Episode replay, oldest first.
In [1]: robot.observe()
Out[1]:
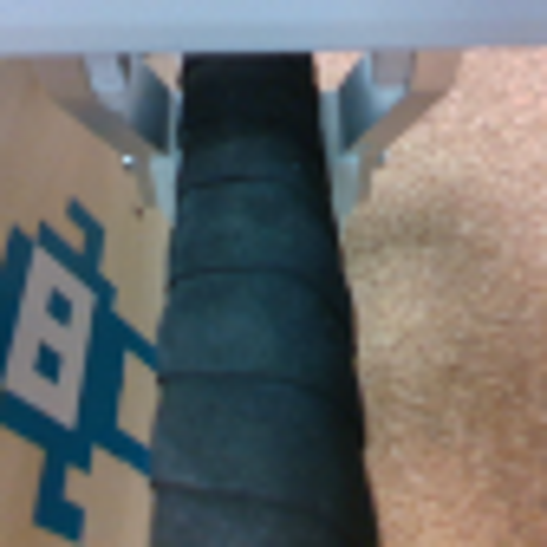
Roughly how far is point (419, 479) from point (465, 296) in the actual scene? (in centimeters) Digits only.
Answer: 7.3
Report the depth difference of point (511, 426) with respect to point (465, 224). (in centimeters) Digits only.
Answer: -5.3
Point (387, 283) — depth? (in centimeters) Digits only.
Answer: 28.2
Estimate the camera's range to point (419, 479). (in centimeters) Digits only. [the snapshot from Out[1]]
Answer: 23.3
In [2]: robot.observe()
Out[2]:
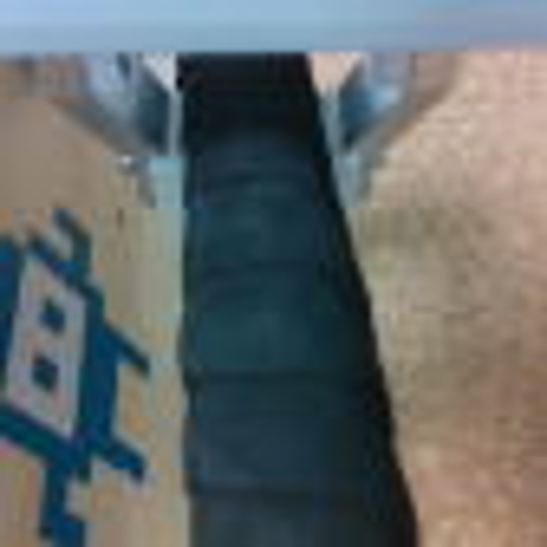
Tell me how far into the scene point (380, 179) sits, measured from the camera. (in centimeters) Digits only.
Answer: 33.0
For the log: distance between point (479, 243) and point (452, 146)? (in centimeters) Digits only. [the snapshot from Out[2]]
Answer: 5.8
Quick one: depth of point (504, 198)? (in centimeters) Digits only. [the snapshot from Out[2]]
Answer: 29.8
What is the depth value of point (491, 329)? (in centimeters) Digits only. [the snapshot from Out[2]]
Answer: 26.7
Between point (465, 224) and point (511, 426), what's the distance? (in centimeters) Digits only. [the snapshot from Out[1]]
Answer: 8.9
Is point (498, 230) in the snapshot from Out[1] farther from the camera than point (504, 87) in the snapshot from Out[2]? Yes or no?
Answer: no
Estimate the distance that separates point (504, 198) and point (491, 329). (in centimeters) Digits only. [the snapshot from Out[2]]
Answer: 6.4
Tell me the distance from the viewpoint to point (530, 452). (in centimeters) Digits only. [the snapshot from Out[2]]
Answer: 23.7
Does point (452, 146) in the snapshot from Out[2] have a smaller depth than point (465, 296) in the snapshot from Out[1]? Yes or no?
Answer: no
